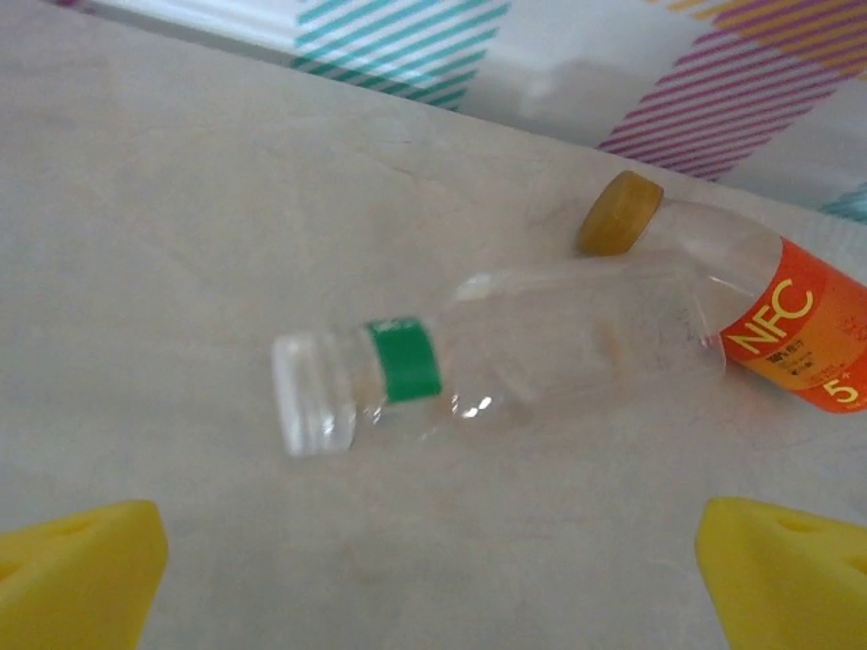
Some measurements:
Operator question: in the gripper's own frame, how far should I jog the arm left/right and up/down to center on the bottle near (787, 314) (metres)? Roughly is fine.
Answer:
0.15 metres right, 0.02 metres down
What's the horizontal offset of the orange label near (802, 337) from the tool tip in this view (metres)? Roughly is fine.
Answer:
0.16 metres right
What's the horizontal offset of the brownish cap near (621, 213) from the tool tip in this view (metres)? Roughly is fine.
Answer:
0.08 metres right
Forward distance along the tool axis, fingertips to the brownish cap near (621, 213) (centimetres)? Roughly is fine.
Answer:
16 centimetres
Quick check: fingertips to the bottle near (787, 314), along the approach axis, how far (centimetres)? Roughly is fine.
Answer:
14 centimetres
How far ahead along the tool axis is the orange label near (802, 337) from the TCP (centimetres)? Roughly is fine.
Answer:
13 centimetres
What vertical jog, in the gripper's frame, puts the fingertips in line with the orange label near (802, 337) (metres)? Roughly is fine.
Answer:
0.03 metres down
